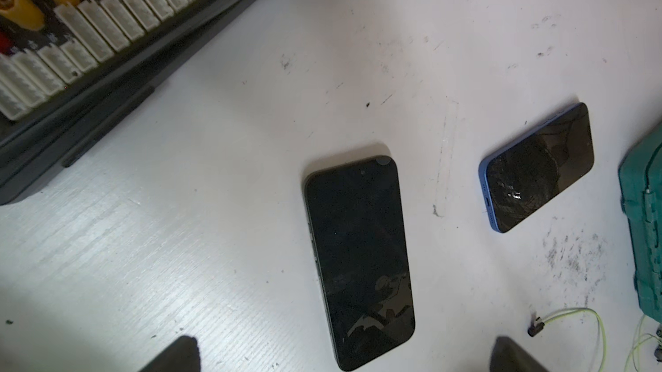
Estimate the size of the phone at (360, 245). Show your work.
Physical size: about 14.5 cm
Endpoints: (347, 164), (379, 356)
Size in pixels = sqrt((379 - 347)^2 + (356 - 164)^2) = 195 px
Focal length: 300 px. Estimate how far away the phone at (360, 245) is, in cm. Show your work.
Depth = focal length * physical size / size in pixels = 300 * 14.5 / 195 = 22.3 cm
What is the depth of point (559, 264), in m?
0.331
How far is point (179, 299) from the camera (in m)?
0.177
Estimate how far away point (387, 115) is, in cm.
21.9
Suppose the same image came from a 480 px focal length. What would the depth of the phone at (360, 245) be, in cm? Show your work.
Depth = focal length * physical size / size in pixels = 480 * 14.5 / 195 = 35.7 cm
